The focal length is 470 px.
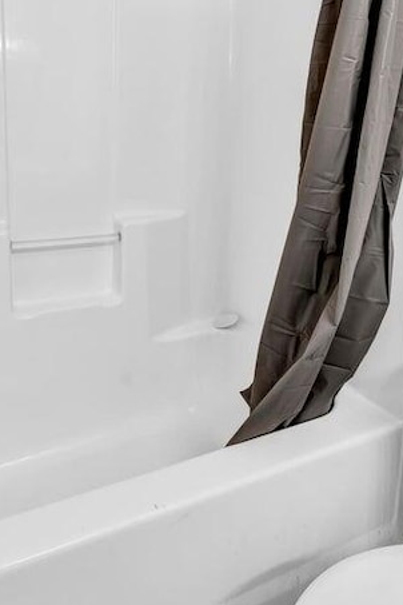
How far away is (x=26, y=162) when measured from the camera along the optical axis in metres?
1.32

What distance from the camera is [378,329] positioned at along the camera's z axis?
1163mm

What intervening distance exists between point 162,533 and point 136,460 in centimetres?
71

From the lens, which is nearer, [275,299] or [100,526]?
[100,526]

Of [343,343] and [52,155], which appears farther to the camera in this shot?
[52,155]

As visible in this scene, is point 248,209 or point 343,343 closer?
point 343,343

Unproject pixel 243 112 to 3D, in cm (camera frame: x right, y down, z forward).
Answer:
(14, -66, 155)

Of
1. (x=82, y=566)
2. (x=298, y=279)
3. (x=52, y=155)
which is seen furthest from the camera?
(x=52, y=155)

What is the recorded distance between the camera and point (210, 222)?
170 cm

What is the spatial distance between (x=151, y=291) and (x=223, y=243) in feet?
1.07

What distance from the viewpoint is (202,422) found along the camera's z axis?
5.81 feet

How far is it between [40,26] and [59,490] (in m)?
1.36

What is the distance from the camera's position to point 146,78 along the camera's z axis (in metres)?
1.41

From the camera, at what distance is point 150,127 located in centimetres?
148

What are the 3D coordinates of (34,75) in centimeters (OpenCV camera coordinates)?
(-50, -67, 123)

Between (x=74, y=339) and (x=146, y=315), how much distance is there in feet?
0.84

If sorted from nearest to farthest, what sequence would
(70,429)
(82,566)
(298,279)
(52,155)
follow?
(82,566) < (298,279) < (52,155) < (70,429)

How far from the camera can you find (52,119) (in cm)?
131

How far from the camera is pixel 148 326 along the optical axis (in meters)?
1.67

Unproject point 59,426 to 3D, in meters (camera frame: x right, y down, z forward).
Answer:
(-0.46, 0.36, 1.58)

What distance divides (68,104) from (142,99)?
0.25 metres

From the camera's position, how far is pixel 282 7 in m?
1.29

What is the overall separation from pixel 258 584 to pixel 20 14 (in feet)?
4.85
